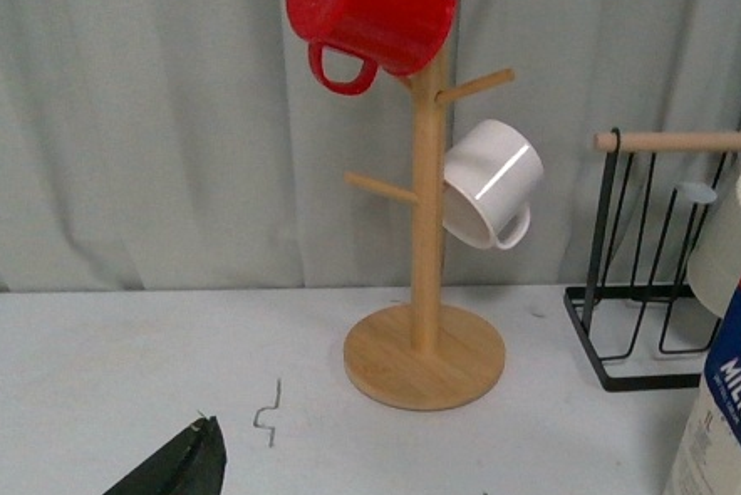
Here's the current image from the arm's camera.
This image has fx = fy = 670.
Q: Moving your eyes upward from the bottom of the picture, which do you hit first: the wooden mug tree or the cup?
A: the wooden mug tree
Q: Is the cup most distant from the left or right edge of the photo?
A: left
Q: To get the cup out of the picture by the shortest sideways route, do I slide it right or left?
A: right
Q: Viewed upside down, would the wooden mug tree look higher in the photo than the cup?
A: yes
